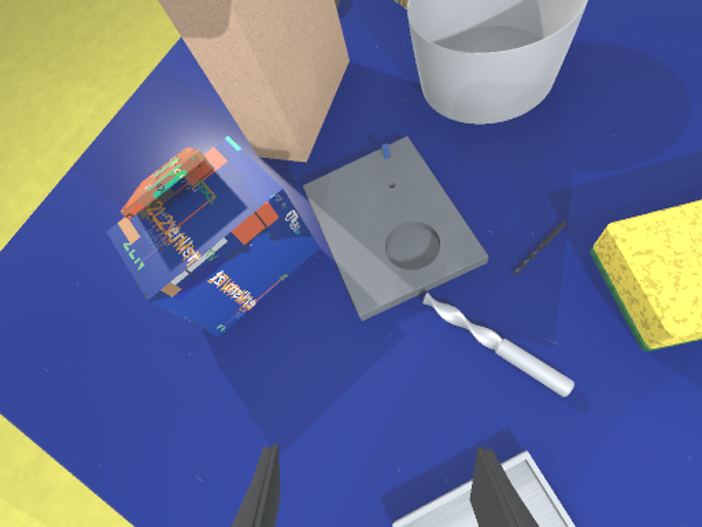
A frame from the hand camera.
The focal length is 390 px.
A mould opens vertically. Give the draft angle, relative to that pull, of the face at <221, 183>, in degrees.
90°.

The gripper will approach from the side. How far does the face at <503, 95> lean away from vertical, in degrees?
6°.

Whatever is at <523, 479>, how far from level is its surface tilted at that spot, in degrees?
0°.

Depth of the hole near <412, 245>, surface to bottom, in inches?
0.3 inches.

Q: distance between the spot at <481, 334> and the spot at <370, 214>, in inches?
4.5 inches.

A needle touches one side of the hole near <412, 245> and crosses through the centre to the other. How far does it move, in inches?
1.5 inches.

